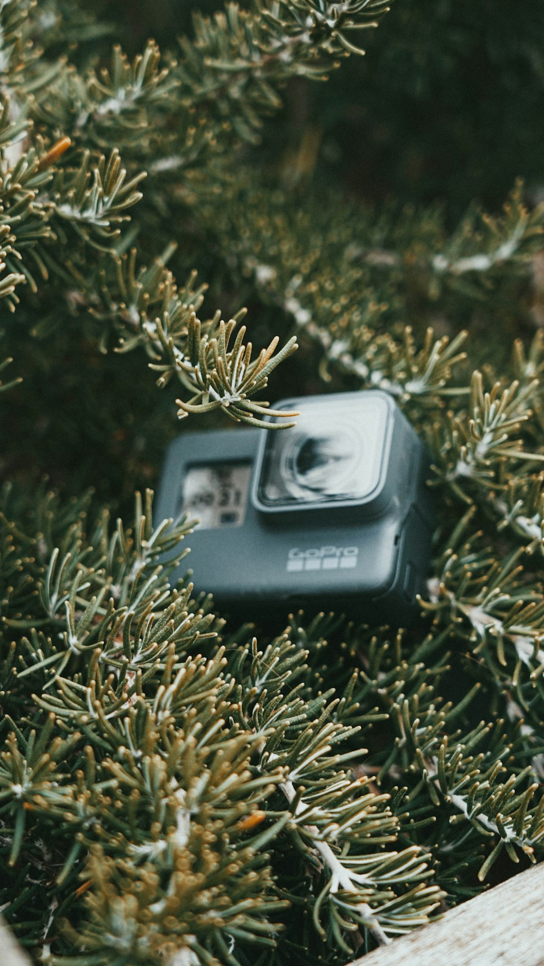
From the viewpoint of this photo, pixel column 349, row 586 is 228 mm away.
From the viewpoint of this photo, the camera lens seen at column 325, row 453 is 243 mm away.
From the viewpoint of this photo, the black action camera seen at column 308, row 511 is 235 mm away.
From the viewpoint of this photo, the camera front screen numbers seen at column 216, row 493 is 259 mm away.
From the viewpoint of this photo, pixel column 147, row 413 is 307 mm away.
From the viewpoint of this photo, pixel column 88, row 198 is 232 mm away.
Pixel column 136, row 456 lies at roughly 304 mm from the camera.
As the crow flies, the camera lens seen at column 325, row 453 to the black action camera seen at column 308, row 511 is 17 mm.
